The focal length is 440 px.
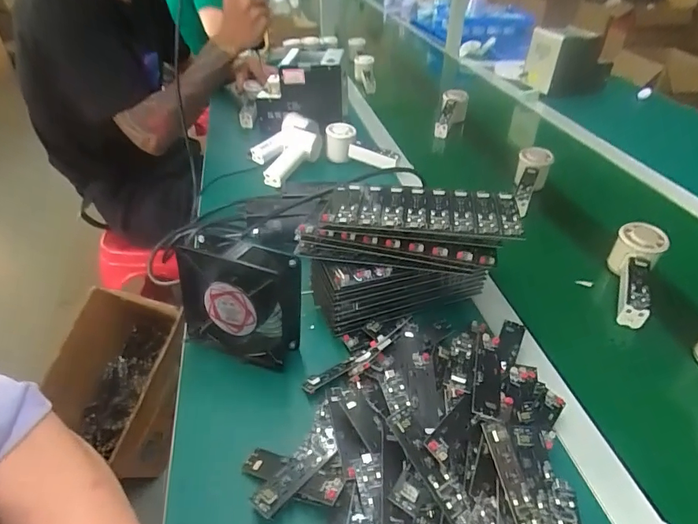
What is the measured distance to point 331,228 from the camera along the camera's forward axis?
485 millimetres

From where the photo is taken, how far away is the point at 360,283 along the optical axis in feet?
1.564

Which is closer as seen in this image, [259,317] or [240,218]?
[259,317]

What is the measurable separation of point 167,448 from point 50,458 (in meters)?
0.885

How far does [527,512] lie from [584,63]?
1213 mm

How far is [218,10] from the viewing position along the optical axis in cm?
173.0

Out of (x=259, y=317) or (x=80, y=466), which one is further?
(x=259, y=317)

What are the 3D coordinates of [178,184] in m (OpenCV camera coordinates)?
(-0.405, -0.183, 1.046)

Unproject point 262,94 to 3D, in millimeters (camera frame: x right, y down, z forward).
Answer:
(-191, -367, 966)

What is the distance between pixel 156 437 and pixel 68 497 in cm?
89.8

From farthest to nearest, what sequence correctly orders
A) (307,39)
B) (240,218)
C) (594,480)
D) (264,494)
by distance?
1. (307,39)
2. (240,218)
3. (594,480)
4. (264,494)

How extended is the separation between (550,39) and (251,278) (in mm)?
1152

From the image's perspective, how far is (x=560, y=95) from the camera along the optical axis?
1213 millimetres

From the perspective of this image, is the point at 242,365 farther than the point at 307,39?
No

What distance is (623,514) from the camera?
14.17 inches

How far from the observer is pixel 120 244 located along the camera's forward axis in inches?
44.59

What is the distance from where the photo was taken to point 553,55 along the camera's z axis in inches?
46.71

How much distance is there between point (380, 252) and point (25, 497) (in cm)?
34.9

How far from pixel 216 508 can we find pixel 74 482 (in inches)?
6.88

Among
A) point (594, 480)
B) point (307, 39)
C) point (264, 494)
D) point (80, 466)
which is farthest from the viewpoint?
point (307, 39)

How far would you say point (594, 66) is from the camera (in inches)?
46.48

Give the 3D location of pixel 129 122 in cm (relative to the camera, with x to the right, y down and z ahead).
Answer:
(-42.9, -27.2, 86.1)

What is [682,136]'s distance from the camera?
4.006 feet
